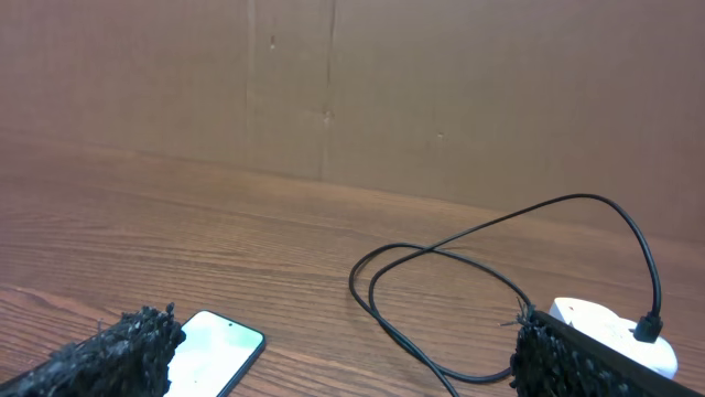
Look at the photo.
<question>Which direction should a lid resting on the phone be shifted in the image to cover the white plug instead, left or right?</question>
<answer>right</answer>
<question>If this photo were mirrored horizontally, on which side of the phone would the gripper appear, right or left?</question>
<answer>left</answer>
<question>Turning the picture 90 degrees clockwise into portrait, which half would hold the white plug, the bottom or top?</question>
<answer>bottom</answer>
